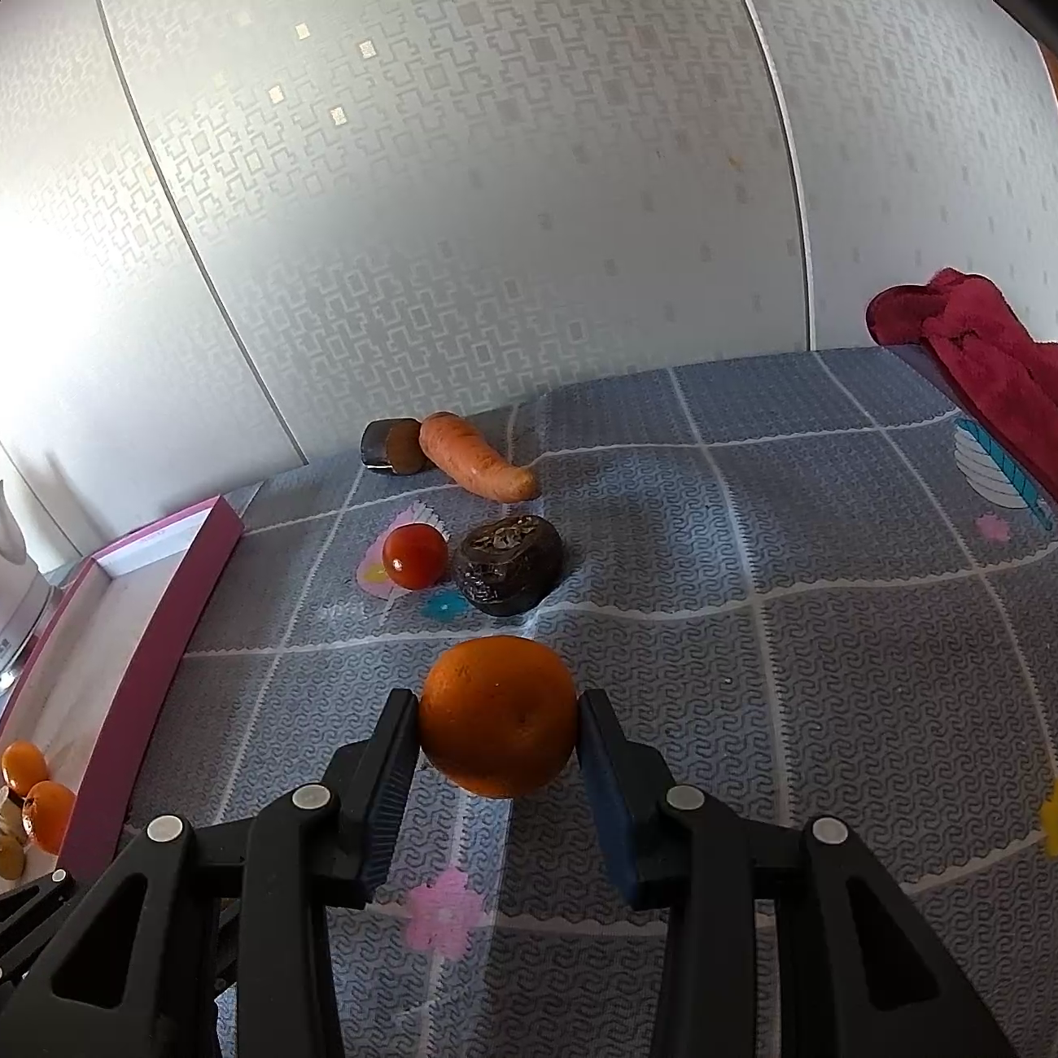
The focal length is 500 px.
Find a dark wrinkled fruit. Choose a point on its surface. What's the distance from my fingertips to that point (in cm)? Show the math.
Where the fingertips would meet: pixel (500, 702), depth ≈ 12.9 cm
Dark wrinkled fruit: pixel (509, 560), depth ≈ 18.1 cm
Forward = object depth − fingertip depth = 18.1 − 12.9 = 5.2 cm
Right of the fingertips ≈ 0.4 cm
Down from the fingertips ≈ -3.8 cm
Straight-line distance = √(forward² + right² + down²) = √(5.2² + 0.4² + (-3.8)²) = 6.5 cm
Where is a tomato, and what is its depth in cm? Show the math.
Pixel: (414, 553)
Edges: (415, 523), (415, 589)
Size in pixels = 589 − 523 = 66 px
Real size ≈ 2.8 cm
Distance from the camera = focal length × real size ÷ size in pixels = 500 × 2.8 ÷ 66 = 21.2 cm
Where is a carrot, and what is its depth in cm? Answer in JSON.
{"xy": [455, 446], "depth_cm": 25.4}
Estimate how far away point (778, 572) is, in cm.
16.3
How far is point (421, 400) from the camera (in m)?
0.334
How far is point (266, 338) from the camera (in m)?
0.301
